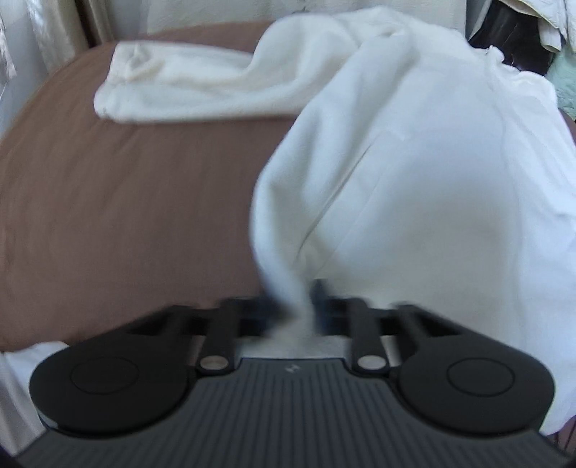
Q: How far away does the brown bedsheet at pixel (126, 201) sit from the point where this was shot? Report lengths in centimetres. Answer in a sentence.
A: From the lens, the brown bedsheet at pixel (126, 201) is about 17.4 centimetres away.
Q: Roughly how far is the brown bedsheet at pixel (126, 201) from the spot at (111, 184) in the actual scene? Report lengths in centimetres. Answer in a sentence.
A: A string stretched from the brown bedsheet at pixel (126, 201) to the spot at (111, 184) would measure 2.9 centimetres.
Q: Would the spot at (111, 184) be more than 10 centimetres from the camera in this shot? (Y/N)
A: Y
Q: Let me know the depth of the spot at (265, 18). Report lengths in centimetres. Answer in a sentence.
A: From the lens, the spot at (265, 18) is about 48.4 centimetres away.
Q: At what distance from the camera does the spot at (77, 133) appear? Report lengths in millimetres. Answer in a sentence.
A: The estimated depth of the spot at (77, 133) from the camera is 214 millimetres.
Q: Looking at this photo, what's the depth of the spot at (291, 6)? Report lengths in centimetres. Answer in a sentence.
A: In camera coordinates, the spot at (291, 6) has a depth of 44.4 centimetres.
